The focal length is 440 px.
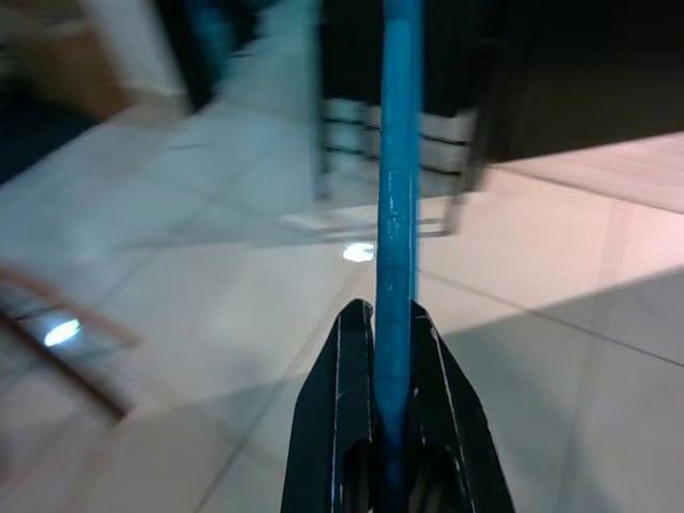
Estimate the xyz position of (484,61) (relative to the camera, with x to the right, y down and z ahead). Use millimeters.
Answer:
(293, -404, 909)

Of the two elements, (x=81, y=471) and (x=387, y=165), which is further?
(x=81, y=471)

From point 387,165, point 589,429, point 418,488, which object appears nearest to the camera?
point 418,488

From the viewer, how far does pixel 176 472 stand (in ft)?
2.833

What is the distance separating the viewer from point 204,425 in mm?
913

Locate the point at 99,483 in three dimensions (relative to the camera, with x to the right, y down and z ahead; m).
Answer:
(-0.475, 0.444, 0.860)

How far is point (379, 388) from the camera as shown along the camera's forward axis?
0.074 metres

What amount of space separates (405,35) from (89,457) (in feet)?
3.440

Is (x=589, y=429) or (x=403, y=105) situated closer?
(x=403, y=105)

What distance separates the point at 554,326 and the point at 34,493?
1.120 meters

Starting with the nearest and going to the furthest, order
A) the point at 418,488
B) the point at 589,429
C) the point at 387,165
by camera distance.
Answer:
the point at 418,488, the point at 387,165, the point at 589,429

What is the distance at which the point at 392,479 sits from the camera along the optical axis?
0.070m

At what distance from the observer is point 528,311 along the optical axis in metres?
1.017

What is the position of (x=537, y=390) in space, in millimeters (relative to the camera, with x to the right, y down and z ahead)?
(395, 274, 894)

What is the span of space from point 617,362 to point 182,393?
93.6 centimetres

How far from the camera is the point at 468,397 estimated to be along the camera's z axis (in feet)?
0.245

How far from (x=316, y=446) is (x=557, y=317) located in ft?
3.484

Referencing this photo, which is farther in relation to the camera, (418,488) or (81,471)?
(81,471)

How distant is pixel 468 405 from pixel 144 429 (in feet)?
3.292

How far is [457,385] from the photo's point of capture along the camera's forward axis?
7.6 centimetres

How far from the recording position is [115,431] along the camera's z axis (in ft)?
3.000

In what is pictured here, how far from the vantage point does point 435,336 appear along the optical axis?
8.8 centimetres
